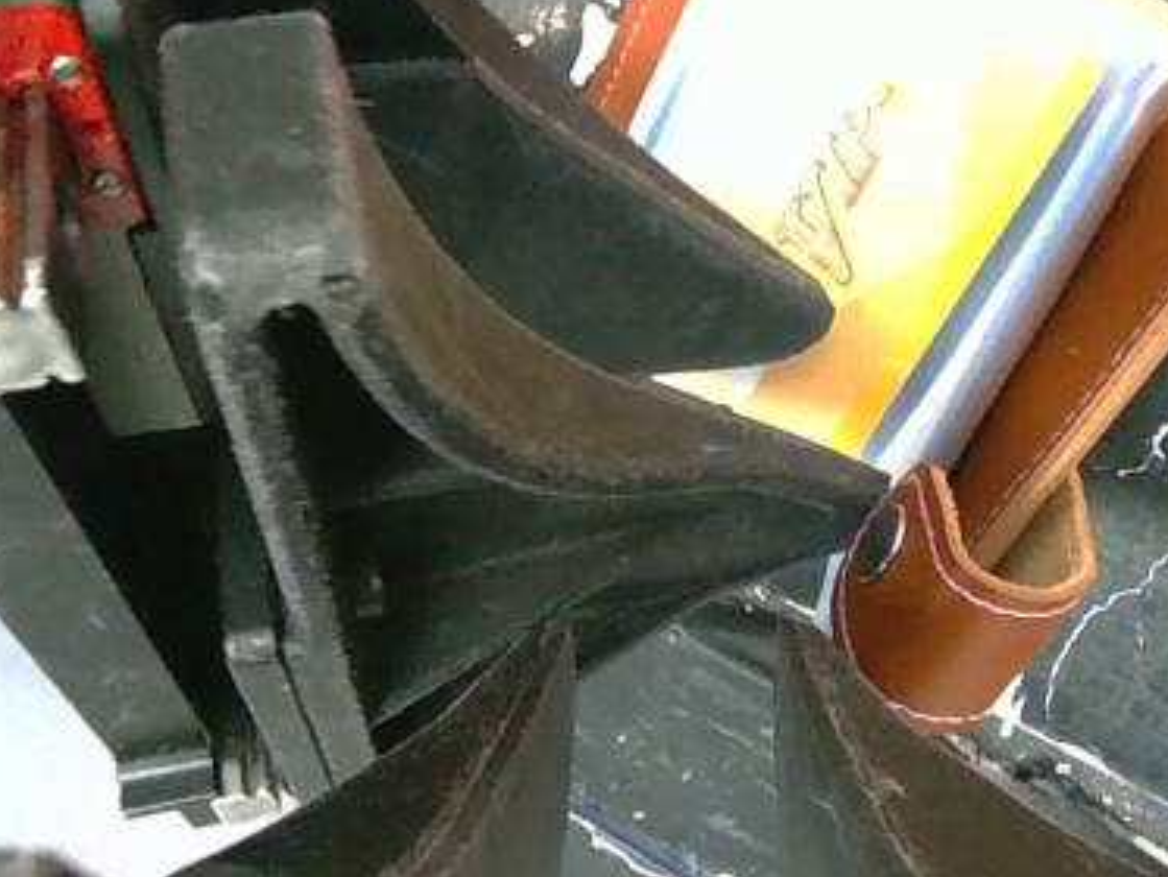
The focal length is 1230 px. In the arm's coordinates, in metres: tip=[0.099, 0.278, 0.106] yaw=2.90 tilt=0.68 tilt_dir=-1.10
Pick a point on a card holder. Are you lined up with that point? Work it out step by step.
Card holder: at (972, 562)
Spot straight below the gripper: (735, 600)
Gap right in the image ≈ 0.031 m
Gap up in the image ≈ 0.012 m
Image right, in the arm's axes = (cos(yaw), sin(yaw)) = (cos(2.90), sin(2.90)) = (-0.971, 0.239)
Image up, in the arm's axes = (-sin(yaw), cos(yaw)) = (-0.239, -0.971)
Move = gap right × image right + gap up × image up = 0.031 × (-0.971, 0.239) + 0.012 × (-0.239, -0.971) = (-0.033, -0.004) m
New position = tip + move = (0.099, 0.278) + (-0.033, -0.004) = (0.066, 0.274) m
Distance to move = √((-0.033)² + (-0.004)²) = 0.033 m
Lined up (within 0.02 m)? 0.033 ≥ 0.02, so no
